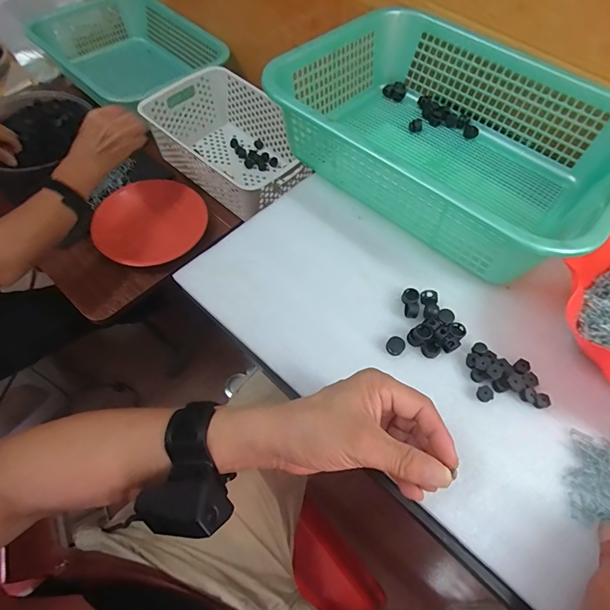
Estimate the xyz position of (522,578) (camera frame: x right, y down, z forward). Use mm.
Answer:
(162, 204, 296)

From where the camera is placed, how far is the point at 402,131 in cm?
56.4

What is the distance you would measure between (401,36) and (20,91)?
34.04 inches

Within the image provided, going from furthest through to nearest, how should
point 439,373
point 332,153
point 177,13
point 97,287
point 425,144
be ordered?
1. point 177,13
2. point 97,287
3. point 425,144
4. point 332,153
5. point 439,373

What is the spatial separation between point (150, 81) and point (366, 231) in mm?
899

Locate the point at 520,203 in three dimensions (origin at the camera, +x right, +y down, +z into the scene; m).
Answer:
(0.273, -0.129, 0.504)

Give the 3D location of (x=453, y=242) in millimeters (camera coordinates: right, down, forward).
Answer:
(155, -65, 413)

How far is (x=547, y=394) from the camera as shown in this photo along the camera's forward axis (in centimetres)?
36.3

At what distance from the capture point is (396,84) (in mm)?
609

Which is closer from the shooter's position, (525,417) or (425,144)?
(525,417)

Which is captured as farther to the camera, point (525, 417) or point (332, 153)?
point (332, 153)

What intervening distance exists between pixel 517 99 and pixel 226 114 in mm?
590

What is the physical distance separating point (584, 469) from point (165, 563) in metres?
0.403

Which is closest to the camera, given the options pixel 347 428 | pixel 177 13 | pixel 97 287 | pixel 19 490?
pixel 347 428

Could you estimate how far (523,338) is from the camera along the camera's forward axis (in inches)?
15.48

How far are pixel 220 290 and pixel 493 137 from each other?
43.5 cm

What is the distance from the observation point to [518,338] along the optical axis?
392 millimetres

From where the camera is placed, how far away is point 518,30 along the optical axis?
51.9 centimetres

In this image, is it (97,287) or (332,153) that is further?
(97,287)

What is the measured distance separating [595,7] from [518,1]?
3.66 inches

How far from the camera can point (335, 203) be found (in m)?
0.478

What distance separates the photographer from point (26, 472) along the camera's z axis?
11.92 inches

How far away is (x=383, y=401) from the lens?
0.288 m
